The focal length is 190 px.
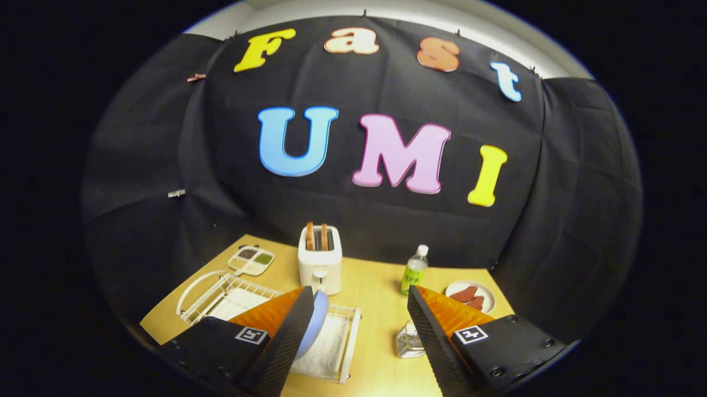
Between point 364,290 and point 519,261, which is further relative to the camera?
point 519,261

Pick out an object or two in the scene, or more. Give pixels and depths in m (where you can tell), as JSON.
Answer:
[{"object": "pale blue plate", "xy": [314, 323]}, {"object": "green-labelled bottle", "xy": [414, 269], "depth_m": 0.478}, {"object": "white wire dish rack", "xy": [330, 343]}, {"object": "white toaster", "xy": [319, 259], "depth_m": 0.461}, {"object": "wooden table", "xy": [372, 296], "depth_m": 0.515}, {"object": "divided tray", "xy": [251, 260], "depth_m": 0.599}]

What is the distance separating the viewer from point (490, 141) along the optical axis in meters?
0.653

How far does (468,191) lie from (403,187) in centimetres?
29.1

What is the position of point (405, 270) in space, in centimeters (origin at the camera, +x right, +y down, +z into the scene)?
(15.0, 23.8, 51.1)

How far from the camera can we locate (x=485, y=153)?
671 millimetres

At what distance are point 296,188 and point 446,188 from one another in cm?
59.8

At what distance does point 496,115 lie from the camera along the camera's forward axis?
0.614 meters

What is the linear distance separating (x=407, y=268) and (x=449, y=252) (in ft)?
1.383

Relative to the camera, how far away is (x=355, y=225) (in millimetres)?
780

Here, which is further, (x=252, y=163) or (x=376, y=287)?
(x=252, y=163)

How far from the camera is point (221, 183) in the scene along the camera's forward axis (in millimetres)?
770

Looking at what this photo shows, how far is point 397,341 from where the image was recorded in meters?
0.334

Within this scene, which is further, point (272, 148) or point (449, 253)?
point (449, 253)

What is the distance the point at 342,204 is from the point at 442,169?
16.82 inches

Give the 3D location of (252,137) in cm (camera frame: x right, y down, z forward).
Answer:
(-41.9, -29.6, 69.5)

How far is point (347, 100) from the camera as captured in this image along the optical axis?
0.646m

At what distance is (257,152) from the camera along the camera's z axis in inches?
28.05
